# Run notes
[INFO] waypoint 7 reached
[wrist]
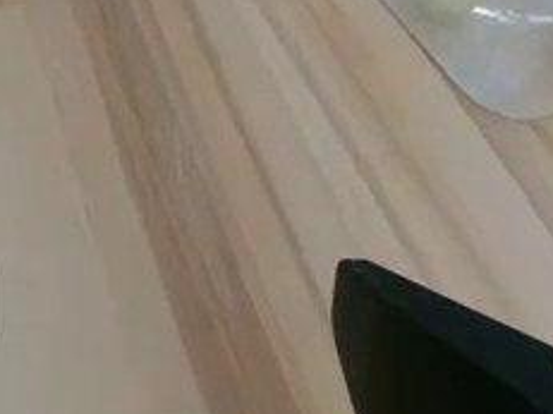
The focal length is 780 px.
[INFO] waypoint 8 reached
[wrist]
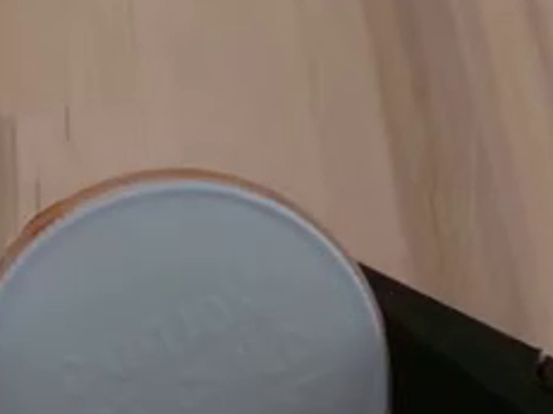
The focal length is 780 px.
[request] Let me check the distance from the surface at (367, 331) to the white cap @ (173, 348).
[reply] 0.8 inches.
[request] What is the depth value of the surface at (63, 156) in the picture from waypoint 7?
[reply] 11.3 inches.
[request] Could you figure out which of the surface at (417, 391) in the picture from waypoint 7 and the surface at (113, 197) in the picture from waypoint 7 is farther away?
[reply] The surface at (113, 197) in the picture from waypoint 7.
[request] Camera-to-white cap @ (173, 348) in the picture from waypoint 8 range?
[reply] 3.3 inches.
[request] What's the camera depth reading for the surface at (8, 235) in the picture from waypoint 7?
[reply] 10.5 inches.
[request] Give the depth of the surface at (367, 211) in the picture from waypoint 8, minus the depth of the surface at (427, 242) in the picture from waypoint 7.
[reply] -2.9 inches.
